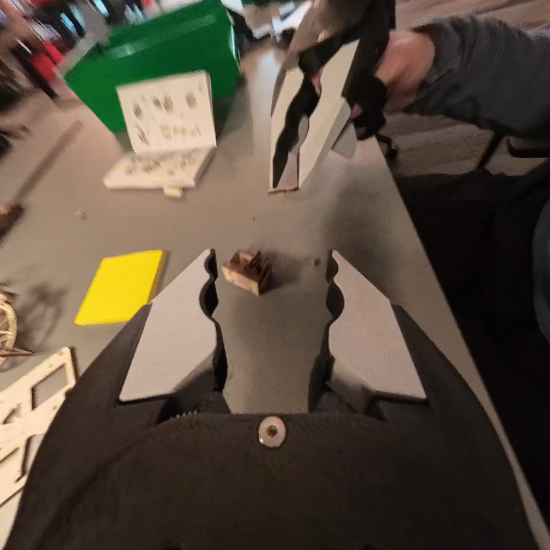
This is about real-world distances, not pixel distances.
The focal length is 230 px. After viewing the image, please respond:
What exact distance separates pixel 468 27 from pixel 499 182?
0.664ft

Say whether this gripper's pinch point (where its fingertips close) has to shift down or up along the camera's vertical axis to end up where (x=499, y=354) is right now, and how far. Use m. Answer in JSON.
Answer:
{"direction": "down", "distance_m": 0.094}

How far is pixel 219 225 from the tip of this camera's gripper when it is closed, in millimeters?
139

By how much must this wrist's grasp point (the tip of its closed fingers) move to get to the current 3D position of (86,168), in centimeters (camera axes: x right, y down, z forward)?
(-33.9, -17.7, 26.3)

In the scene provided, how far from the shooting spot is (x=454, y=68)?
205 millimetres

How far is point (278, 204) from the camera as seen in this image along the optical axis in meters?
0.265

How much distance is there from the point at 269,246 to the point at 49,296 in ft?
0.865

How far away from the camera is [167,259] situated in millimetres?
258

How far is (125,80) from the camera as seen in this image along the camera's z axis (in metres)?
0.395

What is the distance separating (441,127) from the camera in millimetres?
1311

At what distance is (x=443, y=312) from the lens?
0.170 meters

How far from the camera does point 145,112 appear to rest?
36.5cm

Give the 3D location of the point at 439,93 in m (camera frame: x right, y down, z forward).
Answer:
(0.157, -0.173, 0.220)

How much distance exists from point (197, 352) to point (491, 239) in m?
0.343

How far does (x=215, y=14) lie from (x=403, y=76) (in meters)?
0.520

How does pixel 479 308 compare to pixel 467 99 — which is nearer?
pixel 467 99

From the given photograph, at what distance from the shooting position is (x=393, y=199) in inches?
9.20

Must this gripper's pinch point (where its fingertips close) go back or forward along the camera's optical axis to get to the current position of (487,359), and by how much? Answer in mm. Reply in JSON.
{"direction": "forward", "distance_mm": 83}

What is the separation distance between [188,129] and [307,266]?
12.12 inches

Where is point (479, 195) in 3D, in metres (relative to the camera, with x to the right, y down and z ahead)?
(0.278, -0.108, 0.314)

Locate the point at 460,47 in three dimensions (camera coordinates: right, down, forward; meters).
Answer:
(0.160, -0.196, 0.199)

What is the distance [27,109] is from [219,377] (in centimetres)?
540.8

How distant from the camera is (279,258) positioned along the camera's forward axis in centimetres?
22.7

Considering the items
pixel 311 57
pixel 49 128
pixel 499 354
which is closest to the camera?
pixel 311 57

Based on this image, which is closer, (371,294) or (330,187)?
(371,294)

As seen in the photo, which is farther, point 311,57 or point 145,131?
point 145,131

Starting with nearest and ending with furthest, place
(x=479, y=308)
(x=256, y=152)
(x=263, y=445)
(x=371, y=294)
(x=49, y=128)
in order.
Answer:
(x=263, y=445) < (x=371, y=294) < (x=479, y=308) < (x=256, y=152) < (x=49, y=128)
